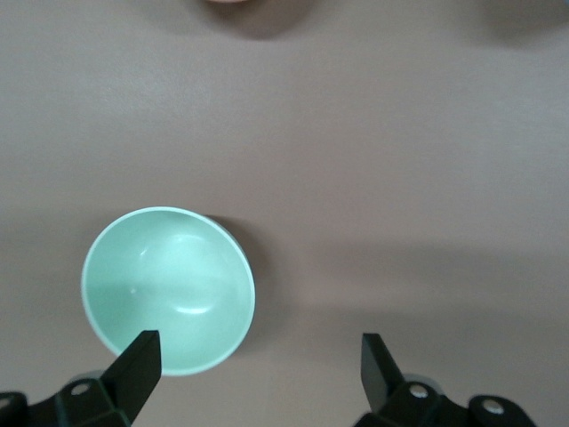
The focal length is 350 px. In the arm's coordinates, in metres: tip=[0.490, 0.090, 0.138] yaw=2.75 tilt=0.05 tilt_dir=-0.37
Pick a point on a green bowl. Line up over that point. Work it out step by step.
Green bowl: pixel (164, 270)
Going straight down, the gripper lands at: (281, 262)
Offset right in the image ≈ -0.106 m
Offset up in the image ≈ -0.007 m
Image right, in the arm's axes = (cos(yaw), sin(yaw)) = (cos(2.75), sin(2.75)) = (-0.924, 0.382)
Image up, in the arm's axes = (-sin(yaw), cos(yaw)) = (-0.382, -0.924)
Move = offset right · image right + offset up · image up = -0.106 · (-0.924, 0.382) + (-0.007) · (-0.382, -0.924) = (0.101, -0.034) m
Goal = tip + move = (0.490, 0.090) + (0.101, -0.034) = (0.591, 0.056) m
Length of the move = √(0.101² + (-0.034)²) = 0.107 m
Lined up already (within 0.02 m)? 0.107 ≥ 0.02, so no
